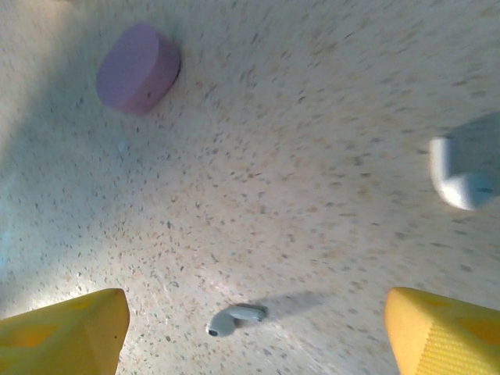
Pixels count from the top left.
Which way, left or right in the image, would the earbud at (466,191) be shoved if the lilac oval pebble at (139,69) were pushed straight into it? Right
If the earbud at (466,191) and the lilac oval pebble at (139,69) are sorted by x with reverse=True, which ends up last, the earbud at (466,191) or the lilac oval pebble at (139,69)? The lilac oval pebble
